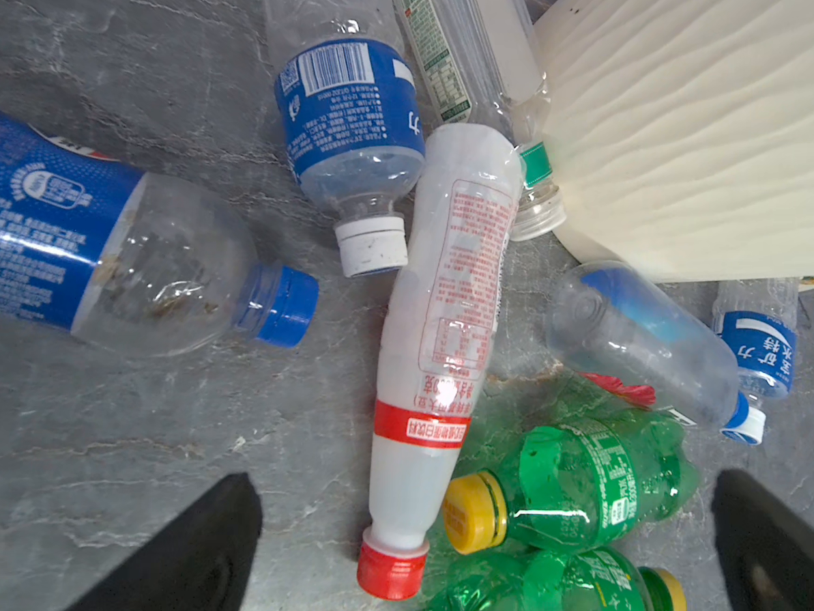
[request] Taking error as where the robot ended minus where it should be, in image x increasing rightward: if it should be at the green bottle seen at 601,474 but ended at the white cap seen at 374,250, is the error positive or negative?
[reply] Negative.
[request] Which piece, right or left, would the green bottle seen at 601,474 land in if the picture were sliced top to bottom at a point between the white cap seen at 374,250 and the green bottle seen at 601,474?
[reply] Right.
